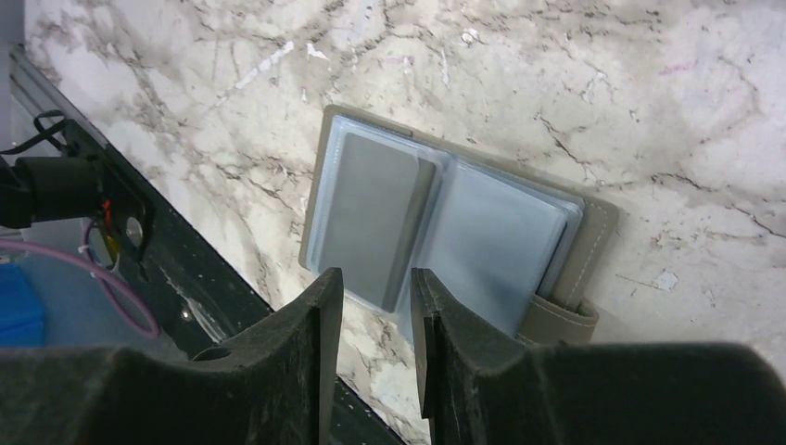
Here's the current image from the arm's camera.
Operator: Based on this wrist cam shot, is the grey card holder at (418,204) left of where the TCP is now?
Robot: No.
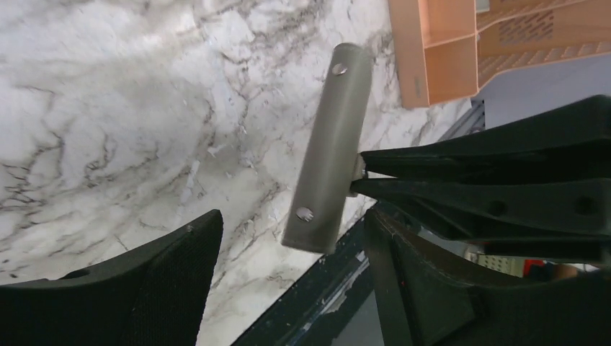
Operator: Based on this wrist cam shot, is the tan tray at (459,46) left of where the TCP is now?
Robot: No.
